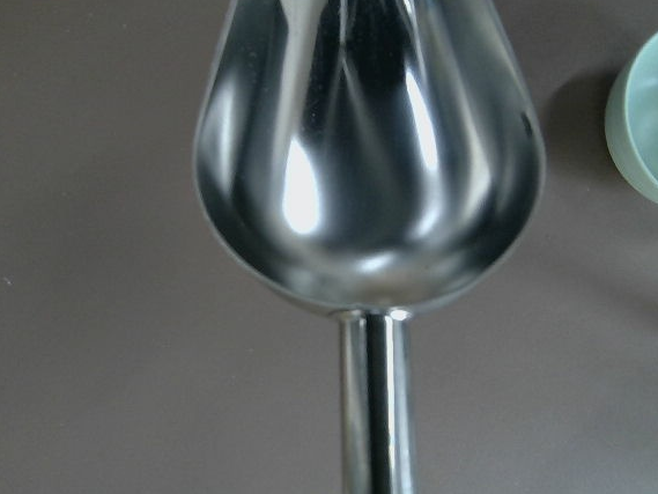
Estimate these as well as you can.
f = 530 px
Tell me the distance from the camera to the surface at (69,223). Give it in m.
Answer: 0.347m
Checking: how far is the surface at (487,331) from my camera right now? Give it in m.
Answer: 0.378m
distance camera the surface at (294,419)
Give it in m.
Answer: 0.357m
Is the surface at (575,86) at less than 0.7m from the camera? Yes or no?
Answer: Yes
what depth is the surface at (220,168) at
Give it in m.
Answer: 0.132m
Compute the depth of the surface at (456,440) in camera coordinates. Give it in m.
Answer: 0.369m
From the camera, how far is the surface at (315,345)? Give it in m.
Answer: 0.362m
